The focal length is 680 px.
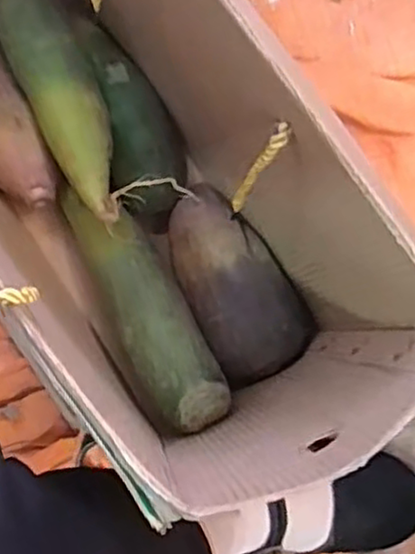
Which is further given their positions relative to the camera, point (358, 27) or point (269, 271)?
point (358, 27)

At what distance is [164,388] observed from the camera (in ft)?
1.452

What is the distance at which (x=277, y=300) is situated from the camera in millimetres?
475

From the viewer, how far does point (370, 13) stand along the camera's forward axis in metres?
0.686

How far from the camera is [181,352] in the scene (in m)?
0.445

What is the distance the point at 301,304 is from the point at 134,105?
7.22 inches

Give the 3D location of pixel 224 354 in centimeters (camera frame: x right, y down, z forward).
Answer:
(1.0, 5.1, 46.9)

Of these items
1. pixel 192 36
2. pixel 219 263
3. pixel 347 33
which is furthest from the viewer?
pixel 347 33

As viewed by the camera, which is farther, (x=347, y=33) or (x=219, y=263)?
(x=347, y=33)

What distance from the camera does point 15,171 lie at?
47.0cm

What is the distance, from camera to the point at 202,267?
0.475m

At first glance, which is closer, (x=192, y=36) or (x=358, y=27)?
(x=192, y=36)

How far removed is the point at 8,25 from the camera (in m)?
0.438

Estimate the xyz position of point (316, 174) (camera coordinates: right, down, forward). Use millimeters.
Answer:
(47, -46, 307)

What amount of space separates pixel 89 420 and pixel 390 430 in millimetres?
116

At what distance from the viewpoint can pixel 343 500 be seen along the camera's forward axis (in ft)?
1.855

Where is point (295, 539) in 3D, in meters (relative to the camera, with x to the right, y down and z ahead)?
(0.066, 0.203, 0.563)

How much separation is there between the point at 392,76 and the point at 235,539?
443 millimetres

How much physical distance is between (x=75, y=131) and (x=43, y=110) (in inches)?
1.03

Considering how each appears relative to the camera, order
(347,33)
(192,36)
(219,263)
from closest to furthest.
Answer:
(192,36)
(219,263)
(347,33)

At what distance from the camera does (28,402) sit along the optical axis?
1.976 ft

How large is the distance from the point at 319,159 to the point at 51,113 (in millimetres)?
216

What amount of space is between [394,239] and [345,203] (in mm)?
26
